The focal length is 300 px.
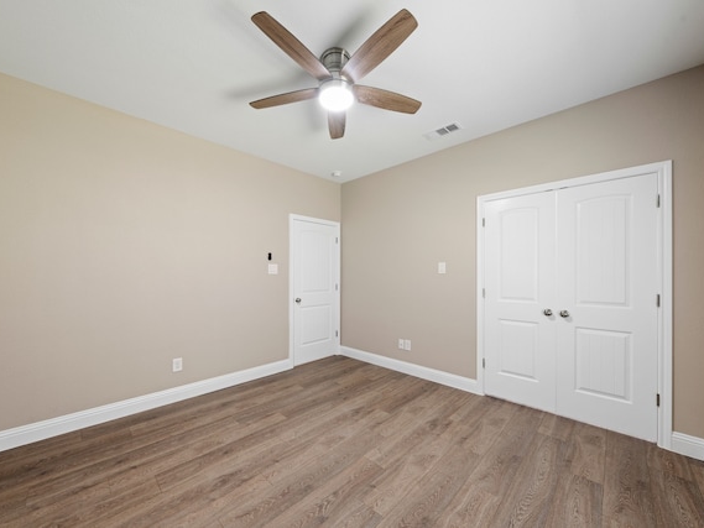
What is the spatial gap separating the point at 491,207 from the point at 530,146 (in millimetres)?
633

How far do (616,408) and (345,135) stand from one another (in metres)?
3.38

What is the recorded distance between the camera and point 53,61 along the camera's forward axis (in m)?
1.95

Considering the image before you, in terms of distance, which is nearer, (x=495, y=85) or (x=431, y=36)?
(x=431, y=36)

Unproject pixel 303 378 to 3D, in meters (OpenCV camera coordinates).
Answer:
(-0.59, 1.39, 3.55)

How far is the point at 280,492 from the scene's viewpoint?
175 cm

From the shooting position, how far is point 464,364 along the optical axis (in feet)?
10.8

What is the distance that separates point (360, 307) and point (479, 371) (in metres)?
1.79

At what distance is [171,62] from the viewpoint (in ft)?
6.53

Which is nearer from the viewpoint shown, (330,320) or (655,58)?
(655,58)

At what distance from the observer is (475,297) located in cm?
321

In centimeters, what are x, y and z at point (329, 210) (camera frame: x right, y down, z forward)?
(-35, -81, 451)

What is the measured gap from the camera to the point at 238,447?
2186mm

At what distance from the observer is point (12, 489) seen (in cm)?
171

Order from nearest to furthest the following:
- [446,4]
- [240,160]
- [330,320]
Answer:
[446,4], [240,160], [330,320]

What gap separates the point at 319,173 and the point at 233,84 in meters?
2.05

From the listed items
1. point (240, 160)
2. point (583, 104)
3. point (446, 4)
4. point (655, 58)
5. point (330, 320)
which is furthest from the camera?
point (330, 320)

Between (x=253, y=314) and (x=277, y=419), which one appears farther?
(x=253, y=314)

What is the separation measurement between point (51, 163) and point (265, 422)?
2.72m

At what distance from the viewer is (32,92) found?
218 cm

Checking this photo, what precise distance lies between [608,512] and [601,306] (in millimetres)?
1483

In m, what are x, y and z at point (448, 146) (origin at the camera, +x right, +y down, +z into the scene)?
(1.09, -1.34, 3.41)

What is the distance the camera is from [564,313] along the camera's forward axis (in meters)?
2.68
